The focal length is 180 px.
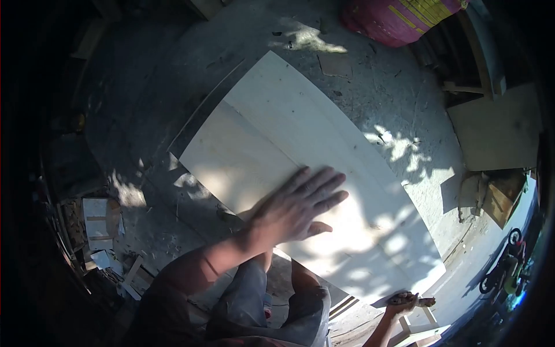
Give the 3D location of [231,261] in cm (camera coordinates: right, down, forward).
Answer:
(-8.8, 16.4, 28.9)

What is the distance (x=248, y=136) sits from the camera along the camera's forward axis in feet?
1.06

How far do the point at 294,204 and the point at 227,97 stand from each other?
236 millimetres

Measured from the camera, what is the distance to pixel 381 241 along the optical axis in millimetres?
360

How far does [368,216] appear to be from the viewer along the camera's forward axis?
0.35m

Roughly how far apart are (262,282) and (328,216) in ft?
1.25

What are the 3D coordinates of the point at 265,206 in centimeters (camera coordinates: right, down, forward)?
(-2.7, 6.4, 33.2)

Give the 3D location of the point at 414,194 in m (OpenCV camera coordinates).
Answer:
(0.912, 0.148, 0.939)

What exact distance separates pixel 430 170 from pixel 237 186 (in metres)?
1.24

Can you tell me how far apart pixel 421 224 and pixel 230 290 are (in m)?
0.59

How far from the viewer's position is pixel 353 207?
345 mm

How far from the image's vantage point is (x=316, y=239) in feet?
1.19

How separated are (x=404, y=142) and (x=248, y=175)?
3.255ft

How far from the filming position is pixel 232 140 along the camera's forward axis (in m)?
0.33

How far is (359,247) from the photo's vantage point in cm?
36.5

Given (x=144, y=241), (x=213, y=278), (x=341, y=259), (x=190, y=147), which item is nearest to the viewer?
(x=213, y=278)

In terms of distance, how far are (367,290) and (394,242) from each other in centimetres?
19.0

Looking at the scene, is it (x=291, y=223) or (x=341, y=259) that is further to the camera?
(x=341, y=259)

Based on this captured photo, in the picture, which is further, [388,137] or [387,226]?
[388,137]

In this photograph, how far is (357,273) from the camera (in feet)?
1.27

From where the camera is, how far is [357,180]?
0.33 m

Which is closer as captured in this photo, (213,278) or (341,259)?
(213,278)

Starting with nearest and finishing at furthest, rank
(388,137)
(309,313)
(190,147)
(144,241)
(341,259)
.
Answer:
(190,147) → (341,259) → (309,313) → (388,137) → (144,241)
